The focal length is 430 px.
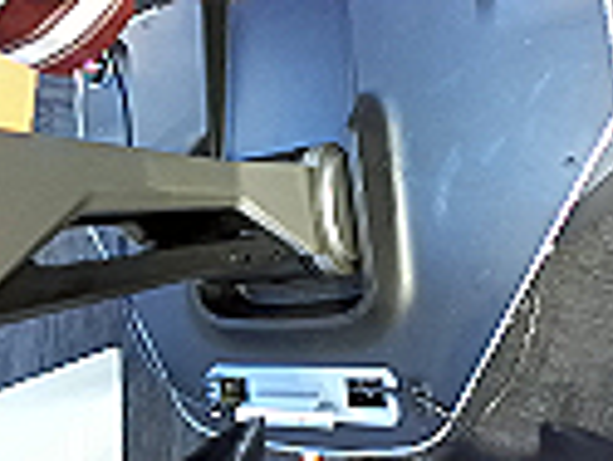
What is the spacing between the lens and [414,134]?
0.415m

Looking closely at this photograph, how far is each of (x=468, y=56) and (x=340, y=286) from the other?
260 millimetres

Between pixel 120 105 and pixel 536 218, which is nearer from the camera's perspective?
pixel 536 218

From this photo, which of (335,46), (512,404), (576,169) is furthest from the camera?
(512,404)

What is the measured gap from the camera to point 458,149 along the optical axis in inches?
15.63

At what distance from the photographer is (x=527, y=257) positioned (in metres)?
0.366

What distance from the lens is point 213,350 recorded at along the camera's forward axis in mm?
510

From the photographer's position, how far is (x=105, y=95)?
0.591m

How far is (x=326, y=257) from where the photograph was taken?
377mm

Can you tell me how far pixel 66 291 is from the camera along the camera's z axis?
196mm

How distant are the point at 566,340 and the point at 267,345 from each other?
0.439 meters

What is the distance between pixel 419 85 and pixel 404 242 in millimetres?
154

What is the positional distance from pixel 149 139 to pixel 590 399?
0.709 m

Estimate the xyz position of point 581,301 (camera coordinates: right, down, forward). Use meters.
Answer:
(0.393, 0.102, 0.593)

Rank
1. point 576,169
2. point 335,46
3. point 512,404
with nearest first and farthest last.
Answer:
1. point 576,169
2. point 335,46
3. point 512,404

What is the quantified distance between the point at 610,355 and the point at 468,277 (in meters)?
0.363

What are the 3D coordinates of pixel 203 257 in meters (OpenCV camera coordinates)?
(-0.065, 0.017, 0.277)

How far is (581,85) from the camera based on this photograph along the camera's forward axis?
35.4 cm

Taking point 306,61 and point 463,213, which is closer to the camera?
point 463,213

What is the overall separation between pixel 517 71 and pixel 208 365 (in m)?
0.453

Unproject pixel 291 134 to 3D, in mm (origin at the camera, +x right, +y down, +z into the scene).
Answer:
(-17, -112, 505)

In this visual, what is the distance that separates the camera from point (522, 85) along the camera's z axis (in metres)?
0.375
